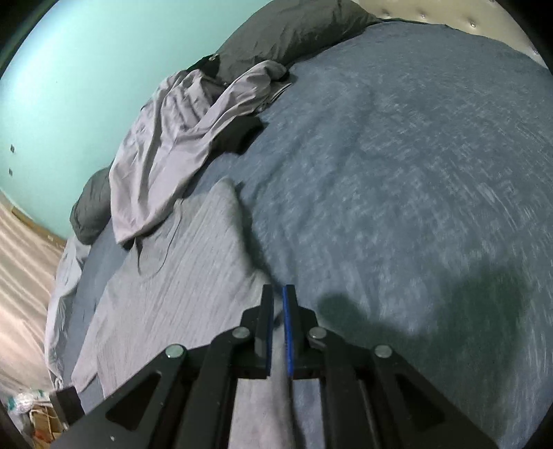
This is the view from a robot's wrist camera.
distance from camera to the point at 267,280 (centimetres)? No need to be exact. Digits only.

18

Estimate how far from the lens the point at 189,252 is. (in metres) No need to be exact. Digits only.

0.25

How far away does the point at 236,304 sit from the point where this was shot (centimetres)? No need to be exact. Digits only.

16

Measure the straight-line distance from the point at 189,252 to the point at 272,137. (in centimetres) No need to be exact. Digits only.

22

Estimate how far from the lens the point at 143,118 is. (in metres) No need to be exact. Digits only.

0.48

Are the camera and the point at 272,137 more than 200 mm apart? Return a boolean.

True

